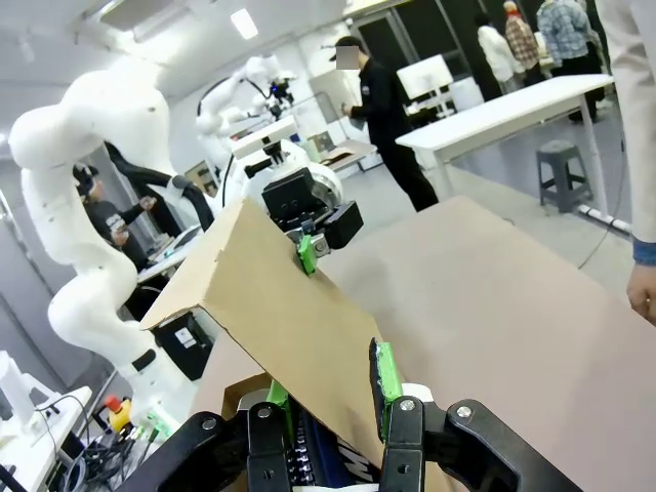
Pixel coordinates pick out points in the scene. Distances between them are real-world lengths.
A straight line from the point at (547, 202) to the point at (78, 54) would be 378.4 centimetres long.
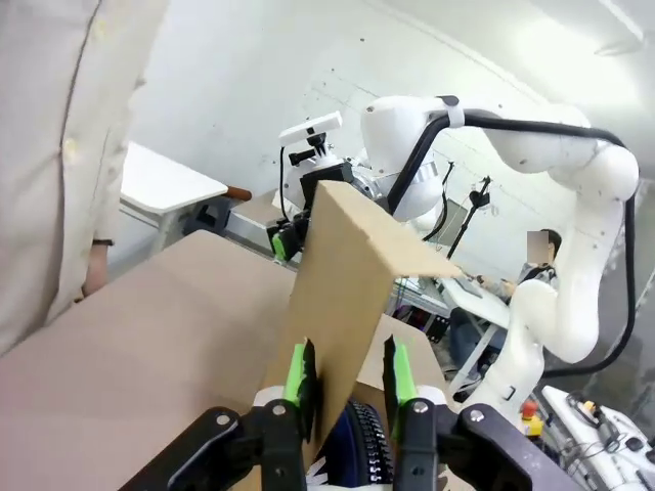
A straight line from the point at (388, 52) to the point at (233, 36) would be 133.7 centimetres long.
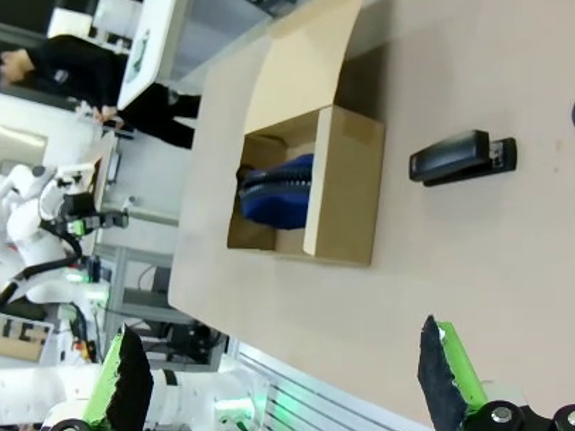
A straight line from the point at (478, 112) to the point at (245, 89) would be 63.0 centimetres long.
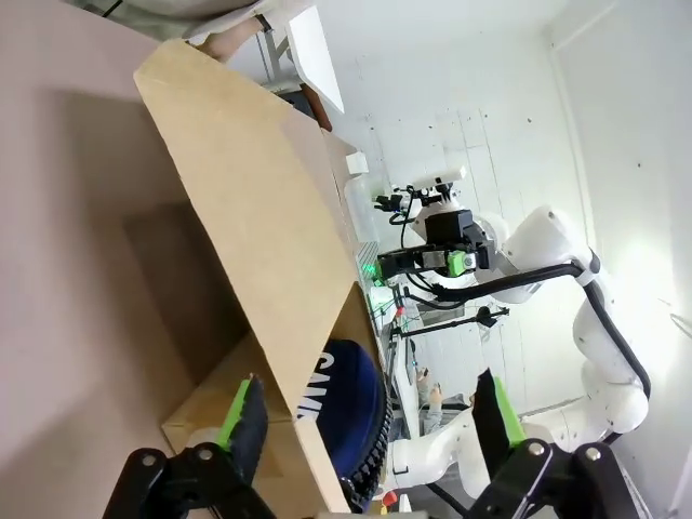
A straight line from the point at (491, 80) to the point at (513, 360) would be 257.2 centimetres long.
